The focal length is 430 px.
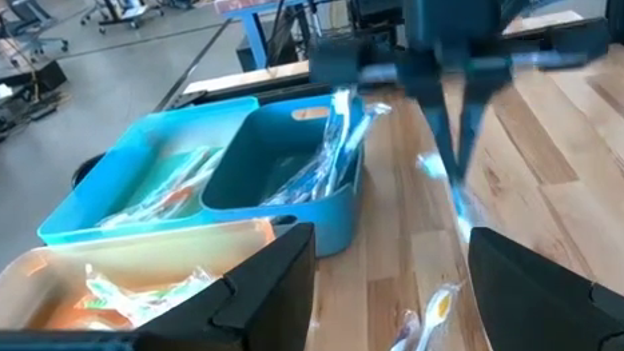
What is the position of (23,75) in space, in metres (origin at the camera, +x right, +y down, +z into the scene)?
(-2.587, -0.904, 4.142)

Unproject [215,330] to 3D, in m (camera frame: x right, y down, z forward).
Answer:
(-0.013, 0.021, 0.060)

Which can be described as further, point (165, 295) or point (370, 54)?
point (165, 295)

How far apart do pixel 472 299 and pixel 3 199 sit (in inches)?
122.62

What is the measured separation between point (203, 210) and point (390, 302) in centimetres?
18.1

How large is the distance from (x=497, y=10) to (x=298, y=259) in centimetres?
20.8

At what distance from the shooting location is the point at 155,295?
411 mm

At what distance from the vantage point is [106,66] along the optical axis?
4713 millimetres

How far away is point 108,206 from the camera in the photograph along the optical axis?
55.5 cm

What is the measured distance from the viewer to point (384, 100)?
662mm

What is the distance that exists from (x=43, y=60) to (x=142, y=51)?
0.929m

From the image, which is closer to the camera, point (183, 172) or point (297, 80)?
point (183, 172)

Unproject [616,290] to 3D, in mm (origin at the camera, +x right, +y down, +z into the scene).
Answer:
(232, 88, 306)

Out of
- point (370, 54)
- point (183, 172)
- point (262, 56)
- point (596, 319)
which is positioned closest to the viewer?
point (596, 319)

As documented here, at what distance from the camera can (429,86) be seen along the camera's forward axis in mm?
273

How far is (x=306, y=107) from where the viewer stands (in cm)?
53.7

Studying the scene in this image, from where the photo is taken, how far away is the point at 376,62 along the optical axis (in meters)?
0.294

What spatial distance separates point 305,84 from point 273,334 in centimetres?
70.8

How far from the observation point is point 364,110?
1.626 feet

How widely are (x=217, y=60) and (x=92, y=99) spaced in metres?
1.119

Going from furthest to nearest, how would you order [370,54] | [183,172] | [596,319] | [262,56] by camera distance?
[262,56], [183,172], [370,54], [596,319]

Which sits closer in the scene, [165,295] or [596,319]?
[596,319]

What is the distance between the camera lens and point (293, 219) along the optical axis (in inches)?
14.89
